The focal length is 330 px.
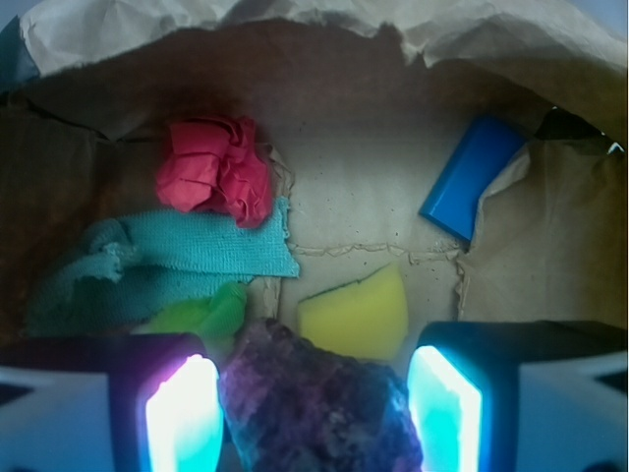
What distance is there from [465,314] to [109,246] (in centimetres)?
18.7

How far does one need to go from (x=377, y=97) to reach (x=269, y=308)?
5.00 inches

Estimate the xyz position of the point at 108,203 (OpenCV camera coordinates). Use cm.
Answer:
(-10.9, -2.1, 18.1)

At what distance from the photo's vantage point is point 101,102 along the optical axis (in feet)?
0.444

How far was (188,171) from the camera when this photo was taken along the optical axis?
132mm

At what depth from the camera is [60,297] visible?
0.133m

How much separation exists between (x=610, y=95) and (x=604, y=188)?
0.277 ft

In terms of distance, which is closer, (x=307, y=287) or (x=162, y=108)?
(x=162, y=108)

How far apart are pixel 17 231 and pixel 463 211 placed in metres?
0.206

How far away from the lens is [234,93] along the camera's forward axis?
0.158 metres

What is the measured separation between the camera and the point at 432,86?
15.8 cm

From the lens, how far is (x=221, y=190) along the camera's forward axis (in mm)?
143

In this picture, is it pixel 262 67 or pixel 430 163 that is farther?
pixel 430 163

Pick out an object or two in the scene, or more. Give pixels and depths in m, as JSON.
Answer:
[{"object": "brown paper bag", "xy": [354, 147], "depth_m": 0.186}, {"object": "yellow sponge wedge", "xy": [358, 312], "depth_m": 0.161}]

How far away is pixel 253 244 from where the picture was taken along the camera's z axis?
0.174m

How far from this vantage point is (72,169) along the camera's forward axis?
14.9cm

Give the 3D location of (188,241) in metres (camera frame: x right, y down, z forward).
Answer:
(-0.060, 0.001, 0.176)
